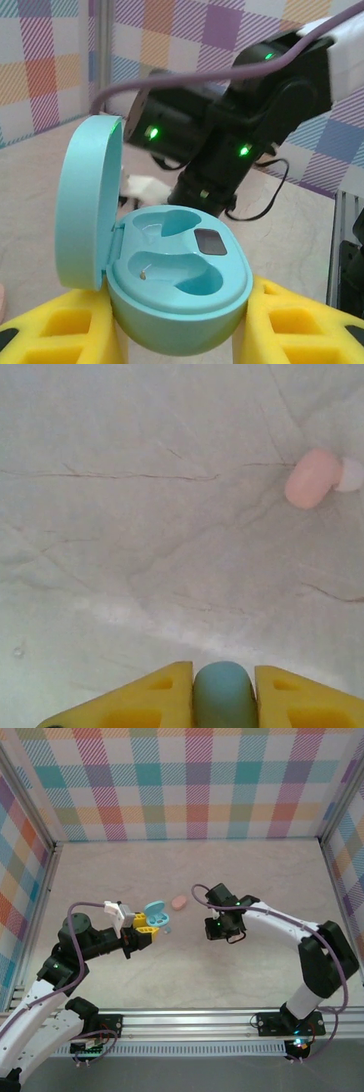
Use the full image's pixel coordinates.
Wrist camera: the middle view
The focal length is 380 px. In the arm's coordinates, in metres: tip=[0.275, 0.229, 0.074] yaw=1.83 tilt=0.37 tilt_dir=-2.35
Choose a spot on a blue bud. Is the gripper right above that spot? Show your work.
Blue bud: at (224, 708)
Going straight down, the gripper lands at: (225, 685)
Error right in the image: about 0.002 m
Error up in the image: about 0.001 m
Image right, in the arm's axes = (cos(yaw), sin(yaw)) = (cos(1.83), sin(1.83)) = (-0.256, 0.967)
Image up, in the arm's axes = (-sin(yaw), cos(yaw)) = (-0.967, -0.256)
Move = error right * image right + error up * image up = 0.002 * (-0.256, 0.967) + 0.001 * (-0.967, -0.256) = (-0.001, 0.002) m
Goal = tip + move = (0.275, 0.229) + (-0.001, 0.002) = (0.274, 0.231) m
Length of the move = sqrt((-0.001)^2 + 0.002^2) = 0.002 m
Lined up (within 0.02 m)? 0.002 < 0.02, so yes
